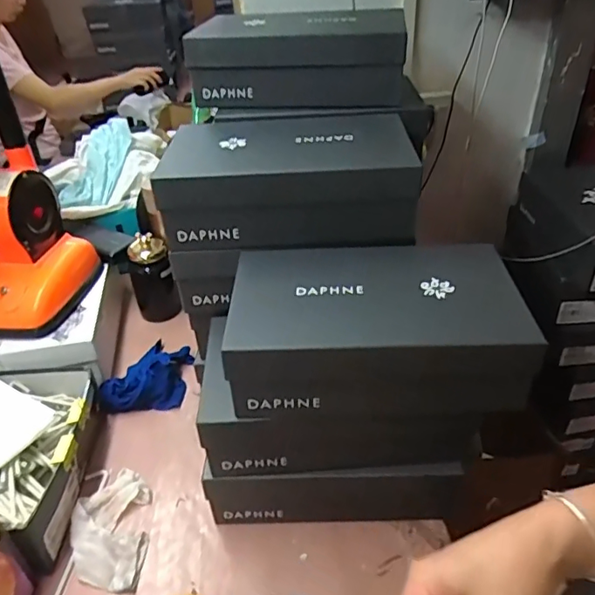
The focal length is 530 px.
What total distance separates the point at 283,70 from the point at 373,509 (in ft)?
2.866

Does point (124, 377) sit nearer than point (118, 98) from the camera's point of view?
Yes

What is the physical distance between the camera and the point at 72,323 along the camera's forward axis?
82.0 cm

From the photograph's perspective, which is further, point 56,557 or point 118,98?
point 118,98

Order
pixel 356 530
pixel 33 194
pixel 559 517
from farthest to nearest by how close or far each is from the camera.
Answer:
pixel 33 194 > pixel 356 530 > pixel 559 517

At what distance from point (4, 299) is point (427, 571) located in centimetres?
70.2

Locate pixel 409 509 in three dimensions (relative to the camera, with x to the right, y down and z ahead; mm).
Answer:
(237, 450, 1127)

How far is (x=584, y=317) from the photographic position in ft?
3.178

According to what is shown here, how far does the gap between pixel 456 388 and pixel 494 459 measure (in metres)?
0.670

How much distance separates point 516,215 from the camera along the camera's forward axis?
42.21 inches

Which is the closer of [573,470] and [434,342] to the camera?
[434,342]

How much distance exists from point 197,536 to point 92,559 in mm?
122

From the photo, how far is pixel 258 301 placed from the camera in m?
0.549

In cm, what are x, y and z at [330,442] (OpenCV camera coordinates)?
(3.6, 15.9, 58.3)

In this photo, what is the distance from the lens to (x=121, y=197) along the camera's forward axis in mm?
1047

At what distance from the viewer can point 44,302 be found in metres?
0.802

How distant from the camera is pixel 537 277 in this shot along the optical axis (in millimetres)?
932

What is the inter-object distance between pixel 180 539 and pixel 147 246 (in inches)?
19.02

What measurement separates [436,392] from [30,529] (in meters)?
0.461

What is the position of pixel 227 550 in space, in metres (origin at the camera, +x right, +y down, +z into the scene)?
(-0.084, 0.302, 0.635)

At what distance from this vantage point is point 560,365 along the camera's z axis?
3.349 feet

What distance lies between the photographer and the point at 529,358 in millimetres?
487

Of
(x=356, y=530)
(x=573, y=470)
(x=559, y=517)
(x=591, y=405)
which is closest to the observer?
(x=559, y=517)
